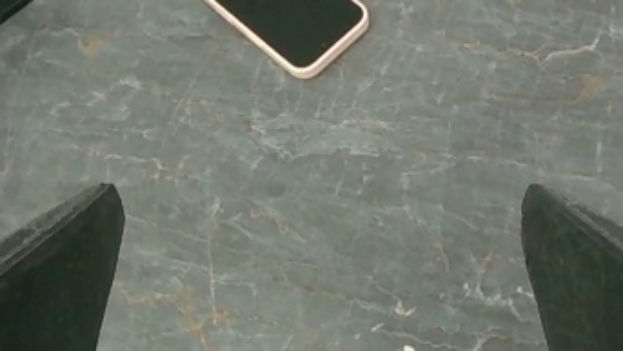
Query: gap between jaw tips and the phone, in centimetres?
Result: 40.4
